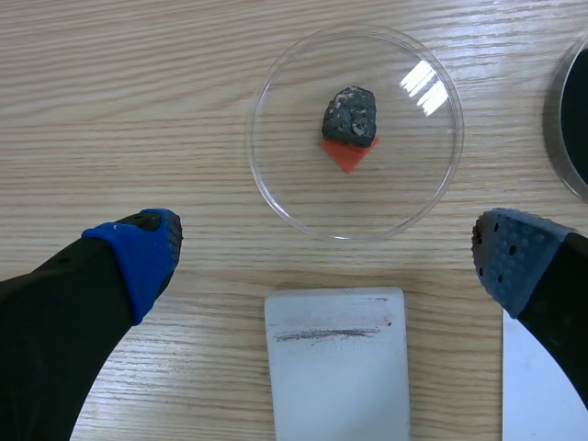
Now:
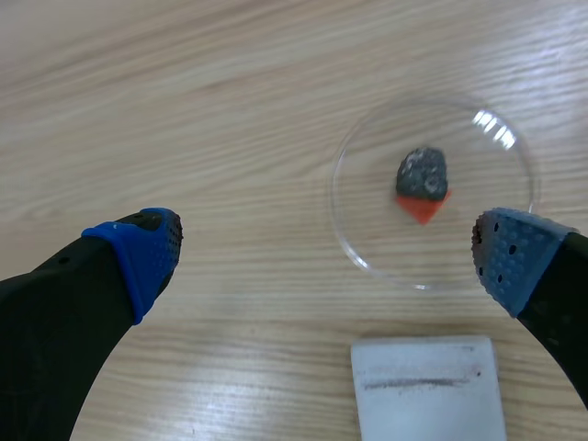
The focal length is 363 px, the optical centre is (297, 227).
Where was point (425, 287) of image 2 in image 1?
[346, 238]
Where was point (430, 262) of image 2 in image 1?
[351, 212]
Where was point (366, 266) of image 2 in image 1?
[286, 215]
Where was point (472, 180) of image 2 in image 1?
[400, 128]
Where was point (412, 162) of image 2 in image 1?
[341, 102]
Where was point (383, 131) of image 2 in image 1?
[312, 66]
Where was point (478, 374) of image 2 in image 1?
[388, 324]
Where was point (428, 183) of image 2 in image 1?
[356, 126]
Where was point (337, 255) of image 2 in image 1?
[255, 201]
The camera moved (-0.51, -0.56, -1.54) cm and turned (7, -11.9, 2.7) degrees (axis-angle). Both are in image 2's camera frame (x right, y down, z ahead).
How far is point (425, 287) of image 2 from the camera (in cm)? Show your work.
Same point in image 1: (346, 238)
Lens distortion: small
Corrected for the turn = (346, 238) rotated by (-7, 11.9, -2.7) degrees = (429, 280)
Shift in y = 280 - 287 = -7 px, too small to triangulate
Depth ≈ 17.2 cm
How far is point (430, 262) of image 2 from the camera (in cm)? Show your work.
Same point in image 1: (351, 212)
Lens distortion: small
Corrected for the turn = (351, 212) rotated by (-7, 11.9, -2.7) degrees = (432, 252)
Shift in y = 252 - 262 = -10 px
Pixels from centre = 252 - 227 = 25 px
Depth = (focal length · move down - pixels from centre · move ahead) / shift = (363 · (-0.56) - 25 · (-1.54)) / (-10) = (-203.28 - (-38.5)) / (-10) = -164.78 / (-10) = 16.5 cm
